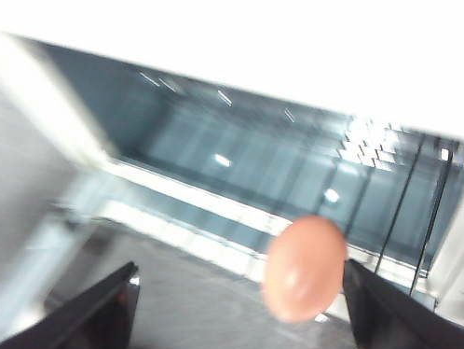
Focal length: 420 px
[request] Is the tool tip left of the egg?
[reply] Yes
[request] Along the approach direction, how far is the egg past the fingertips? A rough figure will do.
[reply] 11 cm
